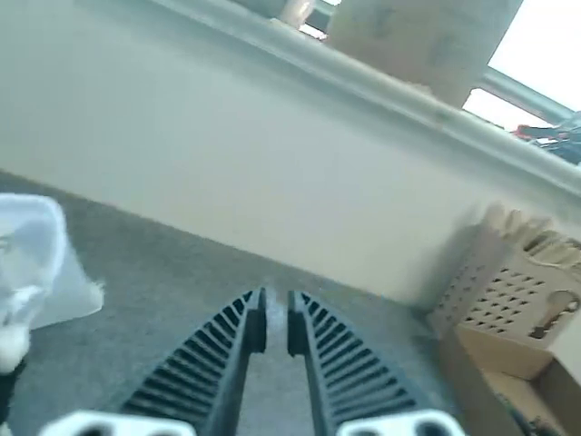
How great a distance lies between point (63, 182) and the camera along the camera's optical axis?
1.613 feet

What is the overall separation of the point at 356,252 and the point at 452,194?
0.503 ft

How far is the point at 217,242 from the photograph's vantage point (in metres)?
0.537

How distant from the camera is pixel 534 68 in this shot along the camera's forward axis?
25.05 inches

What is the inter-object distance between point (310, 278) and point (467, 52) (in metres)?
0.353

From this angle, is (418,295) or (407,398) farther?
(418,295)

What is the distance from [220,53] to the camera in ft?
1.472

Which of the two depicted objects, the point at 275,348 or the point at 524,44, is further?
the point at 524,44

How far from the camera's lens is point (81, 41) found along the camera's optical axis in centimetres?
43.5

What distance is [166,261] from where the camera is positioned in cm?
45.1

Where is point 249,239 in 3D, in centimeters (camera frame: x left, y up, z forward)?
(7.1, -2.8, 55.0)

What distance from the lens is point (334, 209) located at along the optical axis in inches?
21.69

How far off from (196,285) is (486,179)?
399mm

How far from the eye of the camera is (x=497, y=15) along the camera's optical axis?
500 mm

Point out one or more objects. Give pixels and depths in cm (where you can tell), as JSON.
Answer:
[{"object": "perforated light-brown box", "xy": [513, 301], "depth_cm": 56.7}, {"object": "pouch", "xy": [32, 259]}, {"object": "pale wall", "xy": [228, 154], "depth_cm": 50.1}]

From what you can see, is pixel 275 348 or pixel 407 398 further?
pixel 275 348

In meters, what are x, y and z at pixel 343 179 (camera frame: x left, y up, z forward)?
(-0.055, 0.051, 0.533)

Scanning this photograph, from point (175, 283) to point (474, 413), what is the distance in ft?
1.148
